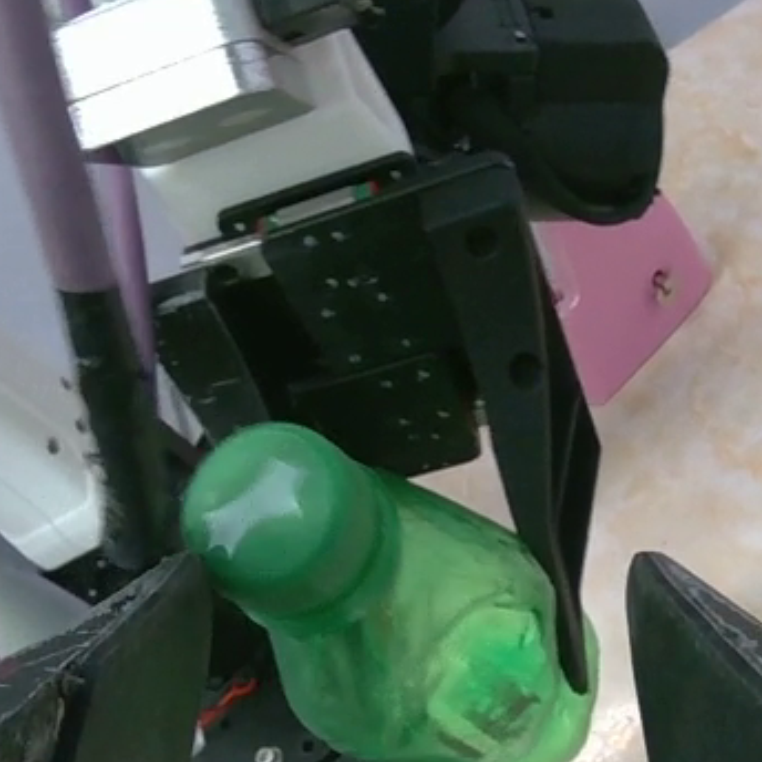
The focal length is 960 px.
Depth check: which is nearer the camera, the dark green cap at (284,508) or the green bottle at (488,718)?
The dark green cap is the nearer one.

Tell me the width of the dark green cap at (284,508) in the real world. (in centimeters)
It's about 3.1 centimeters across.

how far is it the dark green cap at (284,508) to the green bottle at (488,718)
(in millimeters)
That's roughly 81 millimeters.

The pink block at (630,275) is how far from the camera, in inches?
That's 20.0 inches.

